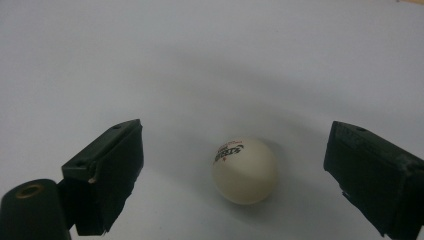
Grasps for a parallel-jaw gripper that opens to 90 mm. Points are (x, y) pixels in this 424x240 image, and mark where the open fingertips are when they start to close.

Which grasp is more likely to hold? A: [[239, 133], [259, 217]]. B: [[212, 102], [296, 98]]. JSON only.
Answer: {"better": "A", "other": "misses"}

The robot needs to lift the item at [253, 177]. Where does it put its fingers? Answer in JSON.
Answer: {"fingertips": [[203, 155], [288, 193]]}

